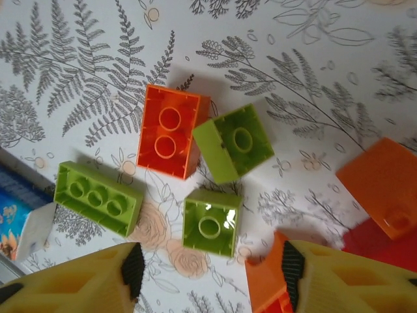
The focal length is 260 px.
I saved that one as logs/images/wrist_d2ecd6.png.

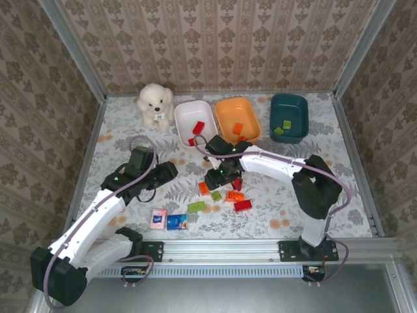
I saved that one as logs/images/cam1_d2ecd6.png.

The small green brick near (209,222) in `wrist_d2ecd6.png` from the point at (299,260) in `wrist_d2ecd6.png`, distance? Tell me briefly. Roughly 75 mm in a straight line.
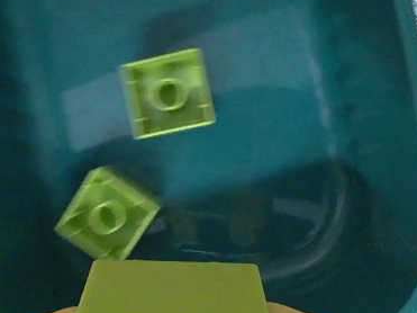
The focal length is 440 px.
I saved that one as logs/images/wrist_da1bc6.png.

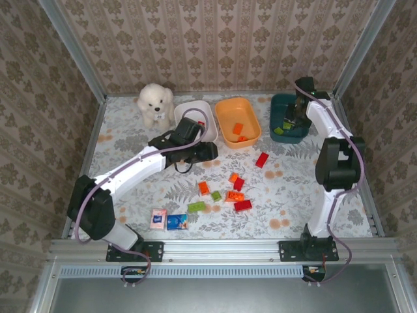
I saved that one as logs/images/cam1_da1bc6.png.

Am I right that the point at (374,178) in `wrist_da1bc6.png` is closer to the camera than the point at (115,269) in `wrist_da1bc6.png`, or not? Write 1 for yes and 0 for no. 0
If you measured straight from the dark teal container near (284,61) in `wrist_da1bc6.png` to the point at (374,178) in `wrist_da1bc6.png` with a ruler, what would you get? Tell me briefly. Estimated: 66 mm.
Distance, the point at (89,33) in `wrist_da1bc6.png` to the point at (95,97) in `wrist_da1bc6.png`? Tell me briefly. My estimate is 30 mm.
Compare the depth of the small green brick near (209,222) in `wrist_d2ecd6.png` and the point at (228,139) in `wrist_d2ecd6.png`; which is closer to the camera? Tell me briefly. That's the point at (228,139) in `wrist_d2ecd6.png`.
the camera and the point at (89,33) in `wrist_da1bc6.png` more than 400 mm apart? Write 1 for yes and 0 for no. 0
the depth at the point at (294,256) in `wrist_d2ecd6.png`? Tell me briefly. That's 86 mm.
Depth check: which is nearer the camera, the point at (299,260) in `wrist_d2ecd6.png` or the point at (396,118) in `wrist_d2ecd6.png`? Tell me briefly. The nearer one is the point at (299,260) in `wrist_d2ecd6.png`.
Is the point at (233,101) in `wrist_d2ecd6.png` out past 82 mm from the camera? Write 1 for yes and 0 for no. 1
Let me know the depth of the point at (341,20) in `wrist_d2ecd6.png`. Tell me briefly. The camera is 127 mm from the point at (341,20) in `wrist_d2ecd6.png`.
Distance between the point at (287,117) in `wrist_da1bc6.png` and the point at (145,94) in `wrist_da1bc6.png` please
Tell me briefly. My estimate is 65 mm.
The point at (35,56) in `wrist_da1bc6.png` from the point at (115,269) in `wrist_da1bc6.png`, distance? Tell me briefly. Best guess: 157 mm.
